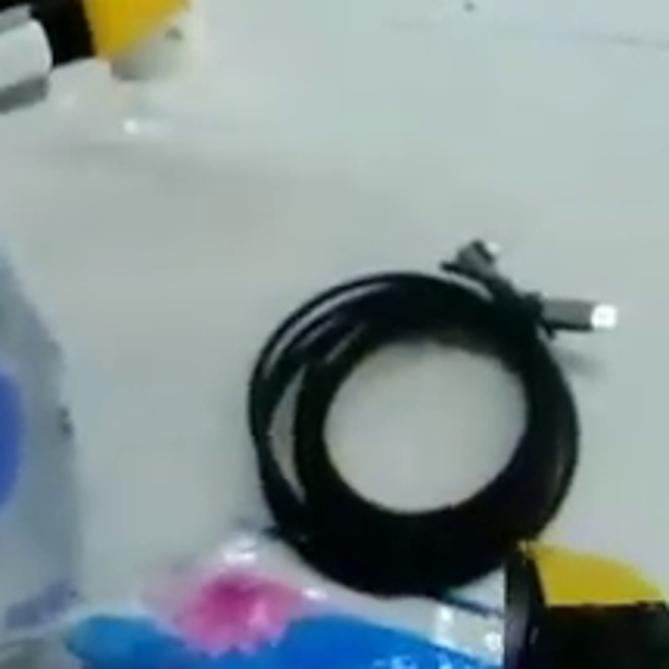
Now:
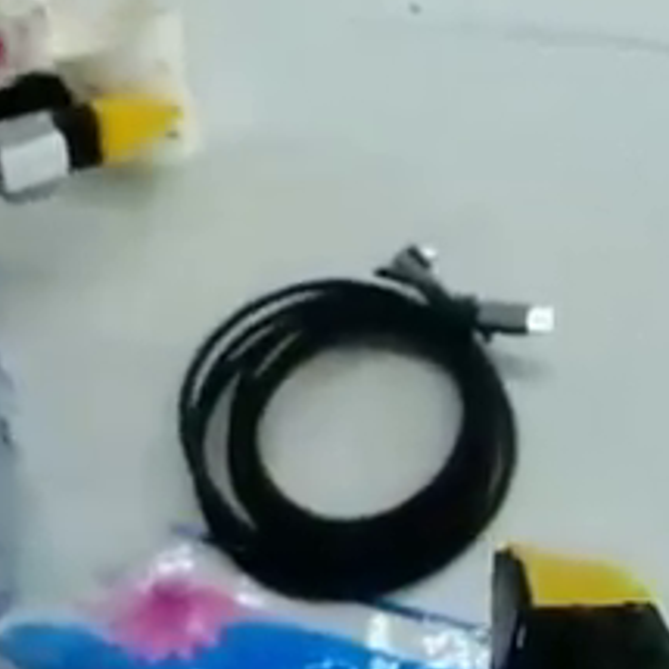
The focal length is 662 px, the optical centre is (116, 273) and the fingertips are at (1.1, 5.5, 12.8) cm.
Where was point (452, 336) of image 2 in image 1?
[517, 333]
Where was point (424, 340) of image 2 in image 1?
[490, 336]
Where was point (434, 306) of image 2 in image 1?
[499, 302]
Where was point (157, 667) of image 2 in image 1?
[218, 662]
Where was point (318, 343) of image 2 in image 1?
[383, 337]
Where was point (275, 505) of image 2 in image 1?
[342, 498]
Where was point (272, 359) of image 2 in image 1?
[338, 352]
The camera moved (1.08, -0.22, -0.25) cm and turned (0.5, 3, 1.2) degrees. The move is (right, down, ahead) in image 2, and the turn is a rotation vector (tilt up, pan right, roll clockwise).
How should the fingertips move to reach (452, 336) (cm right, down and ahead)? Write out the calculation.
Match in image 1: (517, 333)
Lens distortion: too large to triangulate
Depth ≈ 19.4 cm
Right of the camera ≈ 10.9 cm
Down from the camera ≈ 2.1 cm
From the fingertips = (right, down, depth) - fingertips = (10.9, 2.1, 19.4) - (1.1, 5.5, 12.8) = (9.8, -3.4, 6.6) cm
Would the fingertips close on that exact spot? no
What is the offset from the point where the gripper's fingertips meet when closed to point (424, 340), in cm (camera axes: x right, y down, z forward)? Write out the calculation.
Match in image 1: (490, 336)
Lens distortion: too large to triangulate
Depth ≈ 20.6 cm
Right of the camera ≈ 10.4 cm
Down from the camera ≈ 2.3 cm
From the fingertips = (right, down, depth) - fingertips = (10.4, 2.3, 20.6) - (1.1, 5.5, 12.8) = (9.3, -3.2, 7.8) cm
Would the fingertips close on that exact spot? no
